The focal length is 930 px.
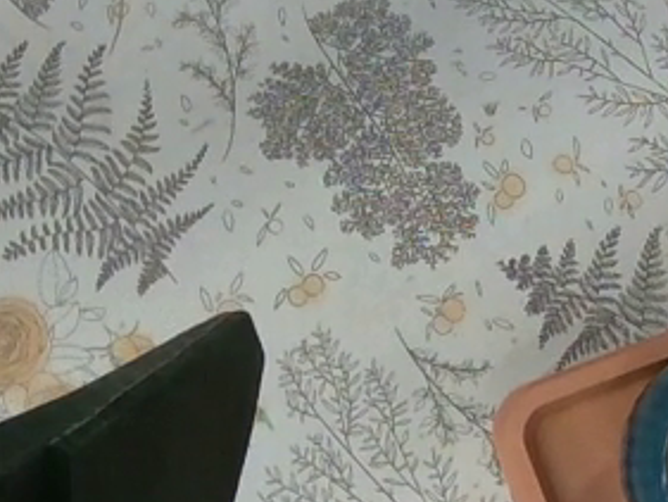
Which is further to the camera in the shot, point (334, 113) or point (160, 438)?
point (334, 113)

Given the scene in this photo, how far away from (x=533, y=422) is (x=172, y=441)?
0.832 feet

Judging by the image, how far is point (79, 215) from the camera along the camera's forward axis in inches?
17.20

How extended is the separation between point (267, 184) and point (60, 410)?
316 mm

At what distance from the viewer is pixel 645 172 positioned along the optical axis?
38.8cm

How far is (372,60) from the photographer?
42.5 centimetres

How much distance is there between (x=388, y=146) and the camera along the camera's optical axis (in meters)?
0.415

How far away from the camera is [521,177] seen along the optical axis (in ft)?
1.310

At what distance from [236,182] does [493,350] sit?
0.136 metres

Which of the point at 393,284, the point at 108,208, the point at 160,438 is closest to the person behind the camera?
the point at 160,438

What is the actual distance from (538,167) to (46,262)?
218 millimetres

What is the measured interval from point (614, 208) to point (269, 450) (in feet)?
0.578

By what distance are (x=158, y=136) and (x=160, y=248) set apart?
0.052m

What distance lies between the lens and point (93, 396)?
0.115 m

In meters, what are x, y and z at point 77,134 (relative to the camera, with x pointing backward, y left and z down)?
(-0.446, 0.113, -0.053)

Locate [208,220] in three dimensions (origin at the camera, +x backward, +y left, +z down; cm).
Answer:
(-42.4, 5.3, -1.4)

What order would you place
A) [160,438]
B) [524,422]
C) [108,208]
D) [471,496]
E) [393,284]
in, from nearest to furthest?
[160,438] → [524,422] → [471,496] → [393,284] → [108,208]

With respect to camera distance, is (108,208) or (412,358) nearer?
(412,358)

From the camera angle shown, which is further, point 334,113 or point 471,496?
point 334,113

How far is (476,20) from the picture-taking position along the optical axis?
16.52 inches

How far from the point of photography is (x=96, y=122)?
44.5 cm

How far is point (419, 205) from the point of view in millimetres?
406

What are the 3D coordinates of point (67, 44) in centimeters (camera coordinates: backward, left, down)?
(-45.8, 12.1, -9.6)
